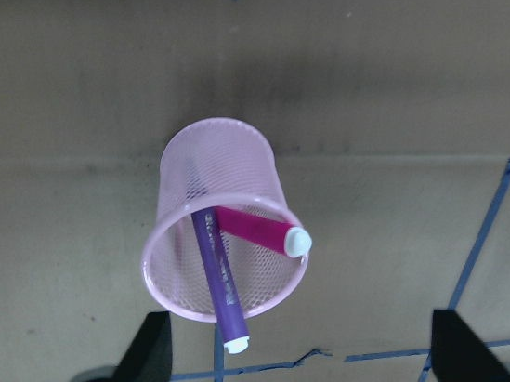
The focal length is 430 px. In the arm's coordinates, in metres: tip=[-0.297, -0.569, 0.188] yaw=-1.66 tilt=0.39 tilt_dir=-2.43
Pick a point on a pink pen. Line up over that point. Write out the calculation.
Pink pen: at (289, 240)
Going straight down, the gripper lands at: (247, 209)
Offset right in the image ≈ 0.013 m
Offset up in the image ≈ -0.004 m
Image right, in the arm's axes = (cos(yaw), sin(yaw)) = (cos(-1.66), sin(-1.66)) = (-0.089, -0.996)
Image up, in the arm's axes = (-sin(yaw), cos(yaw)) = (0.996, -0.089)
Move = offset right * image right + offset up * image up = 0.013 * (-0.089, -0.996) + (-0.004) * (0.996, -0.089) = (-0.005, -0.013) m
Goal = tip + move = (-0.297, -0.569) + (-0.005, -0.013) = (-0.302, -0.582) m
Length of the move = sqrt((-0.005)^2 + (-0.013)^2) = 0.014 m
Lined up before moving (within 0.02 m)? 0.014 < 0.02, so yes
